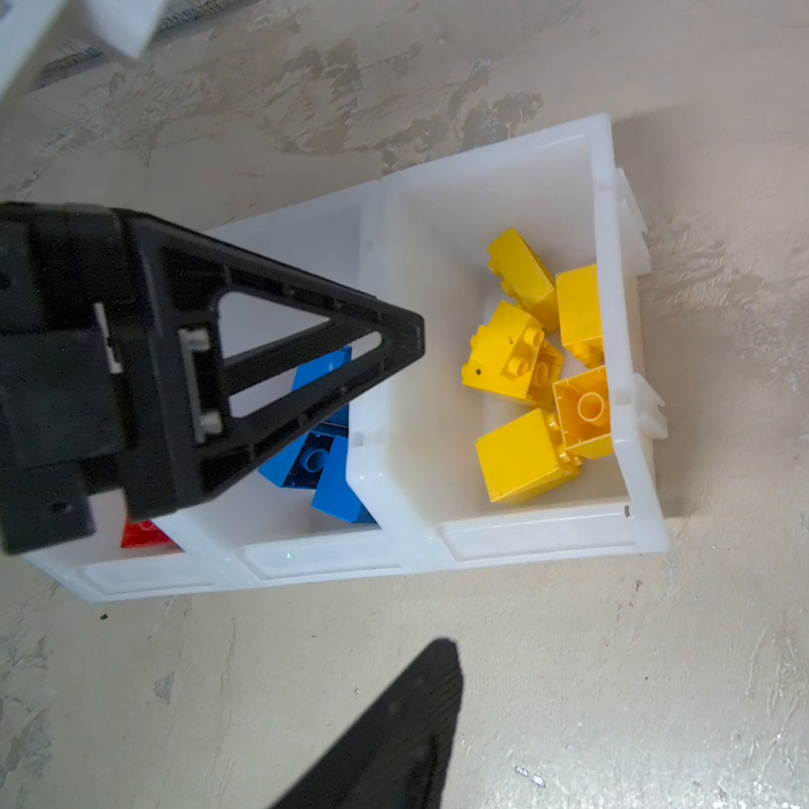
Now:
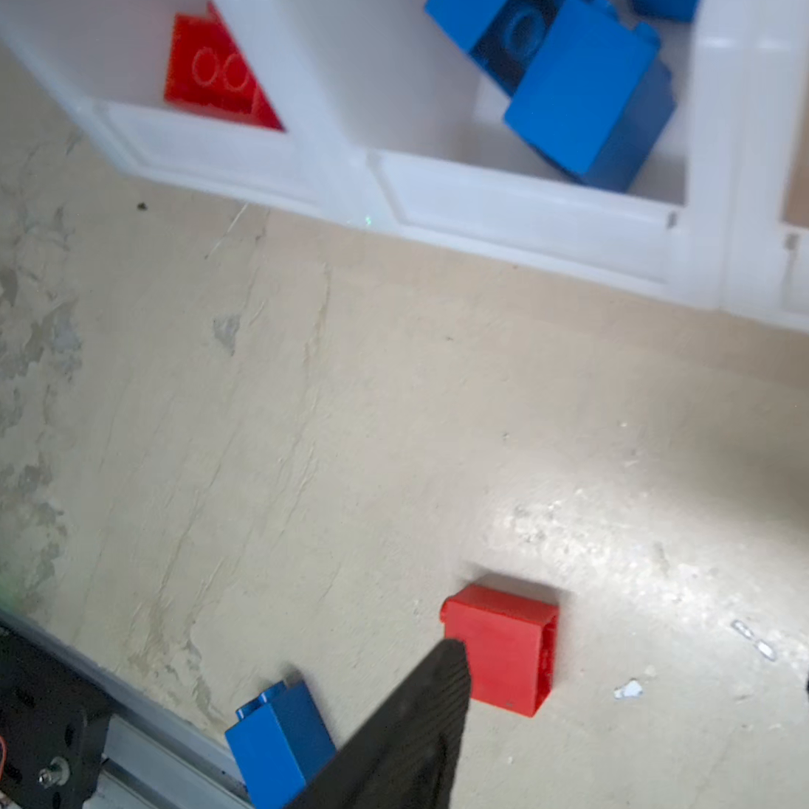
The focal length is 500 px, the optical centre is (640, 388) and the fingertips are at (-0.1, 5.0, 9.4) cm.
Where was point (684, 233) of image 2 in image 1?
[395, 541]
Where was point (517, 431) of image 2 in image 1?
[363, 684]
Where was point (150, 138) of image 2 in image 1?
[110, 577]
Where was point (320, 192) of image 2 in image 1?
[214, 577]
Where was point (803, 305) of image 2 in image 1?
[465, 555]
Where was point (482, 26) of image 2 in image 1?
[286, 472]
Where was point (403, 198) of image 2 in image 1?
[262, 567]
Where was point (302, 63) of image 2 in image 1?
[189, 524]
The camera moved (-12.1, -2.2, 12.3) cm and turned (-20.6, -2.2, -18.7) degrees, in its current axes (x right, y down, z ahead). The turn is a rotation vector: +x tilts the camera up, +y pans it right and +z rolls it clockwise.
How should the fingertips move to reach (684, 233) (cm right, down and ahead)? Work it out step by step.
In image 1: (395, 541)
Lens distortion: small
With the camera's turn undone = (395, 541) rotated by (20.6, 2.2, 18.7) degrees = (416, 279)
Disparity in x = 416 − 684 = -268 px
Pixels from centre = 416 − 640 = -224 px
Depth = (focal length × move right − pixels from centre × move ahead) / disparity = (500 × (-12.1) − (-224) × 12.3) / (-268) = (-6050 − (-2755.2)) / (-268) = -3294.8 / (-268) = 12.3 cm
Right of the camera ≈ 1.1 cm
Down from the camera ≈ -3.6 cm
Offset = (right, down, depth) − fingertips = (1.1, -3.6, 12.3) − (-0.1, 5.0, 9.4) = (1.2, -8.6, 2.9) cm
Between the fingers? no
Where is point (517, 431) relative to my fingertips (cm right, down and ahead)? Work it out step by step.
In image 1: (363, 684)
Lens distortion: small
With the camera's turn undone = (363, 684) rotated by (20.6, 2.2, 18.7) degrees = (370, 391)
Disparity in x = 370 − 517 = -147 px
Pixels from centre = 370 − 640 = -270 px
Depth = (focal length × move right − pixels from centre × move ahead) / disparity = (500 × (-12.1) − (-270) × 12.3) / (-147) = (-6050 − (-3321)) / (-147) = -2729 / (-147) = 18.6 cm
Right of the camera = (x − centre x) × depth / focal length = (517 − 640) × 18.6 / 500 = -4.6 cm
Down from the camera = (y − centre y) × depth / focal length = (431 − 388) × 18.6 / 500 = 1.6 cm
Offset = (right, down, depth) − fingertips = (-4.6, 1.6, 18.6) − (-0.1, 5.0, 9.4) = (-4.5, -3.4, 9.2) cm
Between the fingers? no
